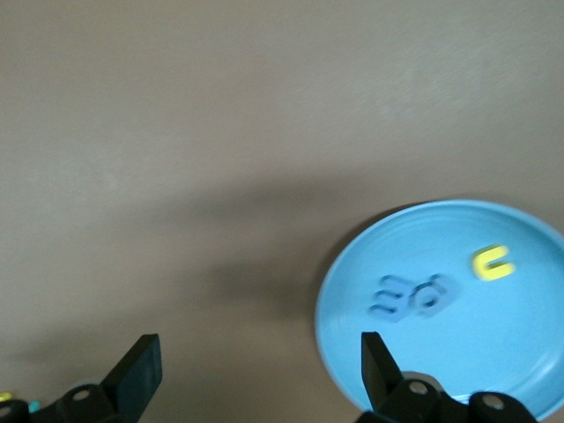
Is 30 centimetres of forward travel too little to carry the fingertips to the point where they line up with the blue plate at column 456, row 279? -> no
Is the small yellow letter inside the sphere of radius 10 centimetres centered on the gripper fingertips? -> no
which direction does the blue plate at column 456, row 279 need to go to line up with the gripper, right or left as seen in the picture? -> left
